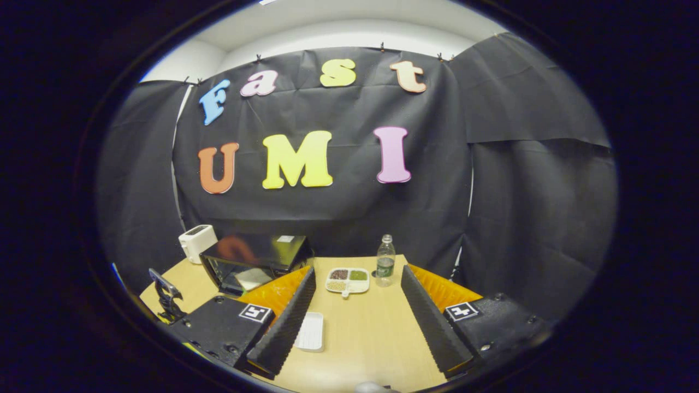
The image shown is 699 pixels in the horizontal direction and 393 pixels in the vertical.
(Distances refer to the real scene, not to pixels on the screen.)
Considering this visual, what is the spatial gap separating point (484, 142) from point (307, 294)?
0.89 m

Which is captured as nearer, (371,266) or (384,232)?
(371,266)

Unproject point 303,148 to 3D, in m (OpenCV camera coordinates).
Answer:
(-0.228, -0.281, 0.785)

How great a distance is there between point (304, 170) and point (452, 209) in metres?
0.77

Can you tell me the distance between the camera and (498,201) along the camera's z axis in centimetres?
55.9

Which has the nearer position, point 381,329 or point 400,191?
point 381,329

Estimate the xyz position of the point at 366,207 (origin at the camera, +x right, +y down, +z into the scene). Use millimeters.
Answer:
(71, 38, 807)

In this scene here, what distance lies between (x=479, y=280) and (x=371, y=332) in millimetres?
664

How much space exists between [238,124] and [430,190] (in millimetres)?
1091

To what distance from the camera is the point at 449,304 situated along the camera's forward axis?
74 mm

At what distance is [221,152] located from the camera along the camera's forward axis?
2.508 ft

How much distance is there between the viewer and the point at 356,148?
0.77 meters

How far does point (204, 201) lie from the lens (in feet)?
2.64

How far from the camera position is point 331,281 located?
57.8 cm

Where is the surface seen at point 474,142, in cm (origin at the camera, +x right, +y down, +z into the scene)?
(60.0, -32.0, 65.8)

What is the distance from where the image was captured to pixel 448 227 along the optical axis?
0.80m

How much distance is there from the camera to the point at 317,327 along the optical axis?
0.34 meters

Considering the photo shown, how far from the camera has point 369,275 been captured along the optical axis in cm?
62.2

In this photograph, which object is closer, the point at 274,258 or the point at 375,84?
the point at 274,258

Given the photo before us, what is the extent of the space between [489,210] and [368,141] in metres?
0.67

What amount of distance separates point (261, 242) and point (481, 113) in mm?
1131
